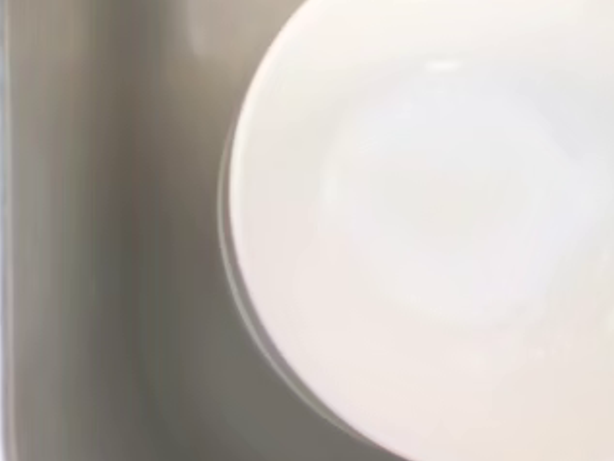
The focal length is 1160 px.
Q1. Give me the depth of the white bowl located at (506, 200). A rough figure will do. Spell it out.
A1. three hundred fifty-three millimetres

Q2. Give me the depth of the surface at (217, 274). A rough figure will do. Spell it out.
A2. four hundred twenty-three millimetres

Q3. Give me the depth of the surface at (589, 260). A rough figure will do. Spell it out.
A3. three hundred fifty-two millimetres

